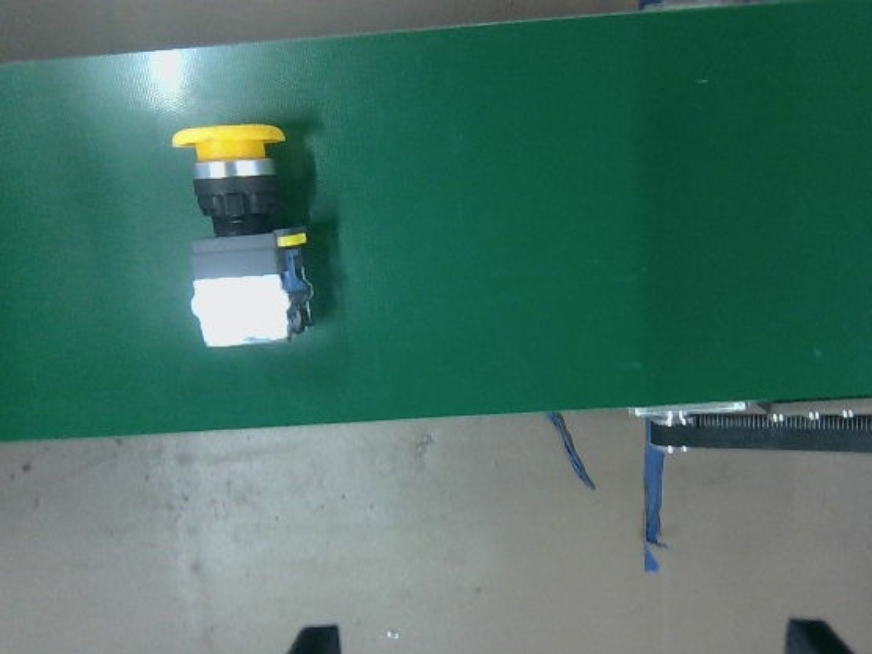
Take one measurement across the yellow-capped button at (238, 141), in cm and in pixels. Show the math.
True size ≈ 4.2 cm
Edges: (173, 145), (284, 139)
Size in pixels = √((284 - 173)² + (145 - 139)²) = 111 px
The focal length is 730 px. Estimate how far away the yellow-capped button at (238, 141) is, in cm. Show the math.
Distance from the camera = focal length × true size / size in pixels = 730 × 4.2 / 111 = 27.6 cm
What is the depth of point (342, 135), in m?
0.28
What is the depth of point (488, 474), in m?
0.38
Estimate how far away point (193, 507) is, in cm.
38.8
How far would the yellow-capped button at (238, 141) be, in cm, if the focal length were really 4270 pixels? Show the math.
Distance from the camera = focal length × true size / size in pixels = 4270 × 4.2 / 111 = 161.6 cm
